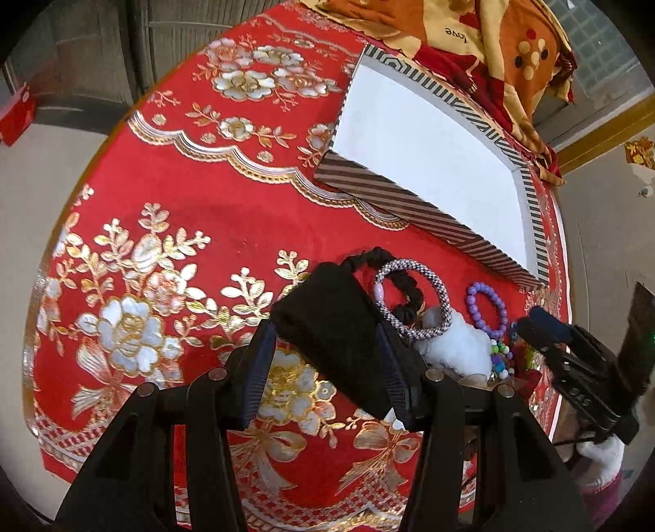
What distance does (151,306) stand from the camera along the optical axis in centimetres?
13.0

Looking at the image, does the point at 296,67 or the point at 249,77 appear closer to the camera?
the point at 249,77

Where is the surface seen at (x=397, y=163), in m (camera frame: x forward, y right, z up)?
(0.221, 0.071, 0.101)

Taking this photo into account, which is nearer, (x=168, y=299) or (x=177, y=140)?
(x=168, y=299)

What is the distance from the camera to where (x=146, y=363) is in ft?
0.395

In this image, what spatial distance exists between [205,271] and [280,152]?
0.110m

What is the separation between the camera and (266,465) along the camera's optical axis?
0.423 feet

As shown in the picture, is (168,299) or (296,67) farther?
(296,67)

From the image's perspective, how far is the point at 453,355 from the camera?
153mm

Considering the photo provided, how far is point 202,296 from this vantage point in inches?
5.64

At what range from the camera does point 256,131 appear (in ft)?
0.596

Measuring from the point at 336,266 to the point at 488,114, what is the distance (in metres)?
0.512

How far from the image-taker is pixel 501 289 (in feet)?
0.808

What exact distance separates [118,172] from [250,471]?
0.233m

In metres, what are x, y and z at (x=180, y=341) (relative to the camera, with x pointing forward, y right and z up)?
(0.132, -0.088, -0.045)

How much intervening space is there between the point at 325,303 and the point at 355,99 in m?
0.221

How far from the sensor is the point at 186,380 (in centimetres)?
12.8

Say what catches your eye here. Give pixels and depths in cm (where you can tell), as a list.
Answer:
- grey beaded bangle [444, 303]
- black pouch [332, 327]: 13.6 cm
- striped box [393, 205]: 18.8 cm
- black scrunchie [409, 287]: 18.6 cm
